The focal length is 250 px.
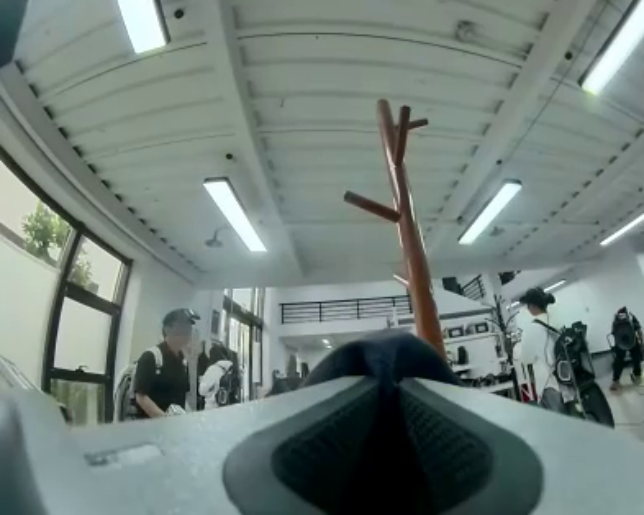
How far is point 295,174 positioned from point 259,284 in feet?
7.492

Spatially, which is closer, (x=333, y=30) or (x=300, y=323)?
(x=333, y=30)

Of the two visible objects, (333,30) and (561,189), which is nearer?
(333,30)

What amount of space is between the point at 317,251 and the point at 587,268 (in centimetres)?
554.4

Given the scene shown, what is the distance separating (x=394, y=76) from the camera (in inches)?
54.32

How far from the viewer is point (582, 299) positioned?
337.4 centimetres

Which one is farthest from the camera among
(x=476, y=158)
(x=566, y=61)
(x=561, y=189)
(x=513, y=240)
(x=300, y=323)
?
(x=300, y=323)

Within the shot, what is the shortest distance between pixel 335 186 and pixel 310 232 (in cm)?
91.4

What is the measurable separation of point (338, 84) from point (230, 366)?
10.297 ft

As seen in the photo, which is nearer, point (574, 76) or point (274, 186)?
point (574, 76)

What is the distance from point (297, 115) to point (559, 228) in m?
4.163

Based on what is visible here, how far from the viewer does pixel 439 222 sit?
2.806 m

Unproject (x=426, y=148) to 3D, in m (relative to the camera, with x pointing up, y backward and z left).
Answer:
(0.963, -1.903, -0.867)

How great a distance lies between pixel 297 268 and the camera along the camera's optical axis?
377.7 centimetres

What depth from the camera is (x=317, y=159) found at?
2120 mm

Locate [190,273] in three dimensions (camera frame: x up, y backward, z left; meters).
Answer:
(-0.240, -3.949, 2.093)

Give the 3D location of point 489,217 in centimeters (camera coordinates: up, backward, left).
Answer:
(41.9, -208.7, -165.4)

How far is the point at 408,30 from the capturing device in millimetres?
1096

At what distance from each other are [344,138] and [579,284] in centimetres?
574.8

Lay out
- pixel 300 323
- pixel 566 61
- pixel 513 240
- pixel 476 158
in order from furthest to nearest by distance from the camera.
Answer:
pixel 300 323
pixel 513 240
pixel 476 158
pixel 566 61

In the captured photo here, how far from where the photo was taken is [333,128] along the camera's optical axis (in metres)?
1.819

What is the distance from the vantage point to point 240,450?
0.069 meters

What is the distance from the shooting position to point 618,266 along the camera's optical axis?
2.493 metres
